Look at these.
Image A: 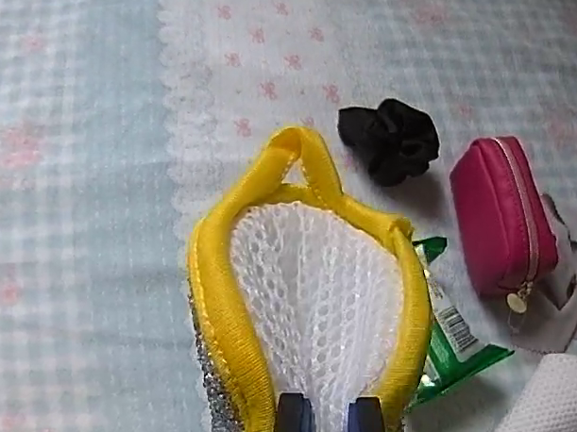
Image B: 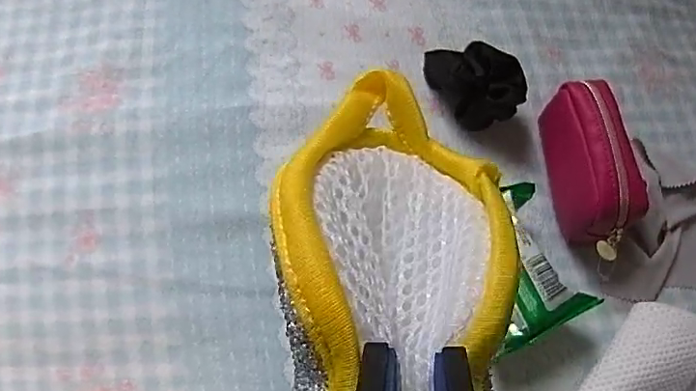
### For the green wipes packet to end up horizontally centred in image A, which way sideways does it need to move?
Left

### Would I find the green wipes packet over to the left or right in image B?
Right

